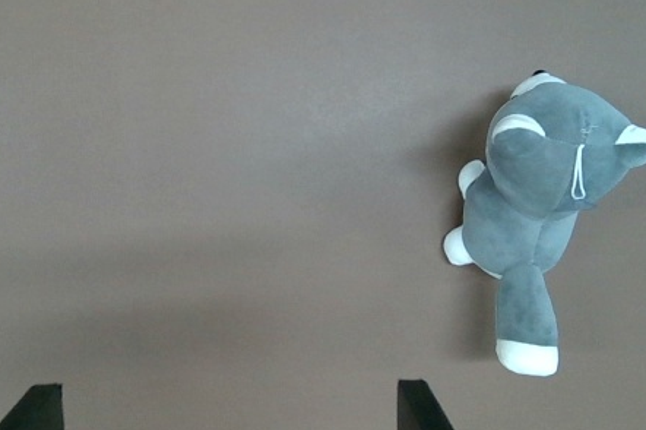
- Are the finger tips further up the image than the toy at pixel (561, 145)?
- No.
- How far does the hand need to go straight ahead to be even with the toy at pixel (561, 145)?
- 29.8 cm.
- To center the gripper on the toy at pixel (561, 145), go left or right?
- Right.
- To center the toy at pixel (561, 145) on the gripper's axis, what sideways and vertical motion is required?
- 25.2 cm right, 5.6 cm up.
